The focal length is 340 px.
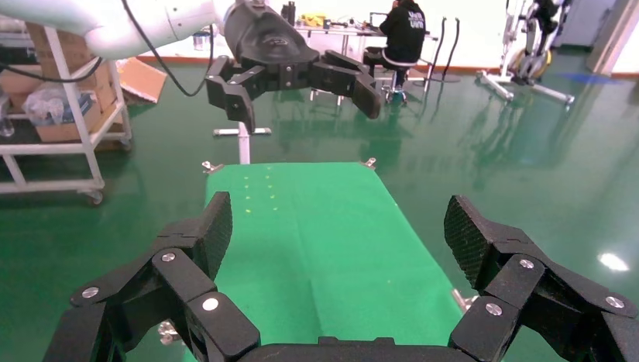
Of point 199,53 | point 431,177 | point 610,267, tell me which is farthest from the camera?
point 199,53

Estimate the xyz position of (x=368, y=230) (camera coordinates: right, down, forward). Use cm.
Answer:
(12.9, 13.1, 89.5)

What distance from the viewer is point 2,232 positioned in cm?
177.0

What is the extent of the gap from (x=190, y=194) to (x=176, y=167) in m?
0.373

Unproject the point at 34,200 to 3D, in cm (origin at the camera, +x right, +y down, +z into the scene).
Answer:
(-170.9, 11.6, 200.5)

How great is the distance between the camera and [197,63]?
4.149 m

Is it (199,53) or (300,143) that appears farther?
(199,53)

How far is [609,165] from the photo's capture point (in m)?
2.682

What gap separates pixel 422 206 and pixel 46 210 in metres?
2.274

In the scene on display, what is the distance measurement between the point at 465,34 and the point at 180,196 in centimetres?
407.3

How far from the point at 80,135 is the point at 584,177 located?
10.962ft

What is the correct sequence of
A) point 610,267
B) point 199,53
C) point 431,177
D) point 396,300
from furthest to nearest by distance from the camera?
point 199,53 > point 431,177 > point 610,267 > point 396,300

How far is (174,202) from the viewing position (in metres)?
2.009

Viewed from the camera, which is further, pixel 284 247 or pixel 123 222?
pixel 123 222

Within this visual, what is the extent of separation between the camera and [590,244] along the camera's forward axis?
1.947 meters

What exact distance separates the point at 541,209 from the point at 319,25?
2618mm

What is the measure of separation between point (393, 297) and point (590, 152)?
3075 mm

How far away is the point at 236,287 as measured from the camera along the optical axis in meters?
0.739

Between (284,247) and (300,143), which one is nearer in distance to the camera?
(284,247)

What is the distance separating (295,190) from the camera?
1.053m

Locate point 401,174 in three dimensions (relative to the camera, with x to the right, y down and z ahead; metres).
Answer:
(0.618, -0.047, 2.548)

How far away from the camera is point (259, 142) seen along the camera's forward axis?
9.760 ft

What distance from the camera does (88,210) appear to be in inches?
75.94
